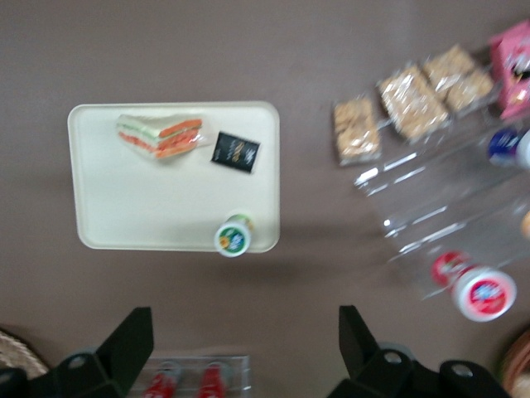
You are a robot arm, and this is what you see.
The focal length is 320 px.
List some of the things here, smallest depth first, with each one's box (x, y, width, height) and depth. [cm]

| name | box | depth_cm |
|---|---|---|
| pink snack bag | [489, 19, 41, 100] | 45.6 |
| wrapped sandwich | [116, 114, 93, 44] | 48.4 |
| wrapped cracker pack | [422, 45, 72, 68] | 48.9 |
| wrapped cracker pack | [378, 66, 71, 77] | 50.0 |
| wrapped cracker pack | [333, 98, 48, 68] | 50.4 |
| black packet | [211, 132, 49, 40] | 54.0 |
| clear plastic container | [354, 106, 149, 86] | 55.2 |
| clear plastic container | [362, 128, 161, 108] | 55.7 |
| clear plastic container | [389, 173, 141, 80] | 56.1 |
| clear plastic container | [391, 193, 139, 105] | 56.1 |
| white rectangular tray | [68, 102, 212, 151] | 59.4 |
| red bottle | [197, 362, 35, 36] | 59.7 |
| woven basket | [0, 330, 49, 49] | 63.1 |
| clear plastic container | [128, 356, 123, 42] | 63.9 |

